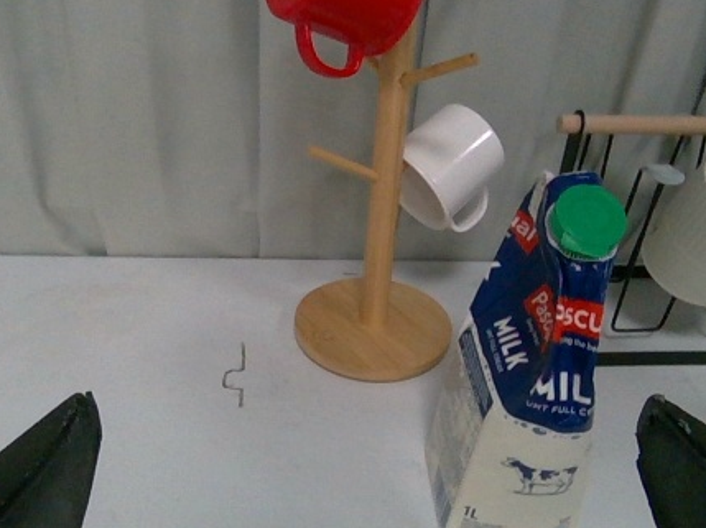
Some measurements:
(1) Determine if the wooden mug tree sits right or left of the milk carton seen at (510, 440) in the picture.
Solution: Left
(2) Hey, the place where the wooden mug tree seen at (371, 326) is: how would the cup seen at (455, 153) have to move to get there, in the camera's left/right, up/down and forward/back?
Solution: Left: 52mm; down: 126mm; forward: 60mm
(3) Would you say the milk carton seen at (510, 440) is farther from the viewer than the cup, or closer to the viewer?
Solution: Closer
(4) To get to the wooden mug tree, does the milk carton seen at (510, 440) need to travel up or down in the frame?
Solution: Up
